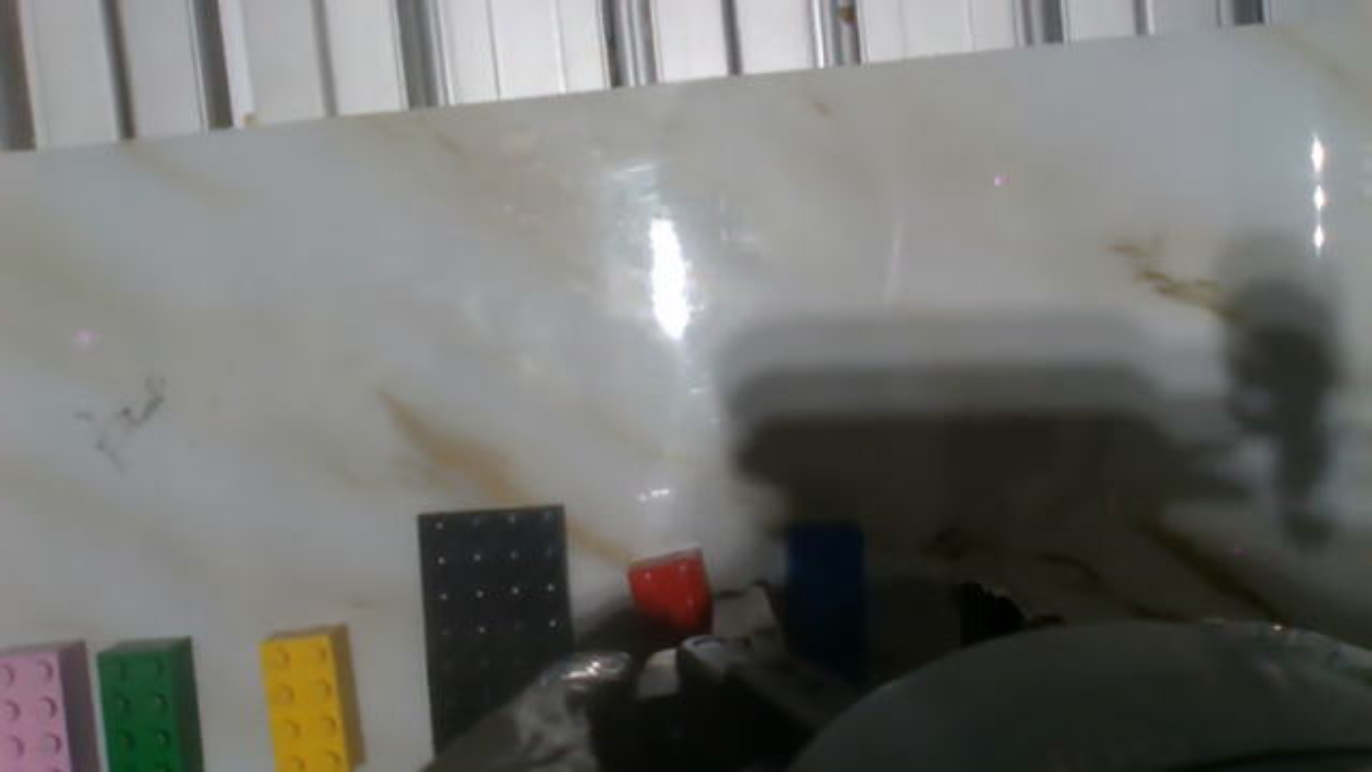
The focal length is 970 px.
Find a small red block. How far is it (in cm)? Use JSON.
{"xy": [669, 590], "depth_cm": 21.4}
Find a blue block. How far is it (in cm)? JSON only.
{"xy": [826, 597], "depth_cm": 21.4}
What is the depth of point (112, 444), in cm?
21.7
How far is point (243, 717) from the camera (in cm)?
22.0
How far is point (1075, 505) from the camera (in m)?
0.219
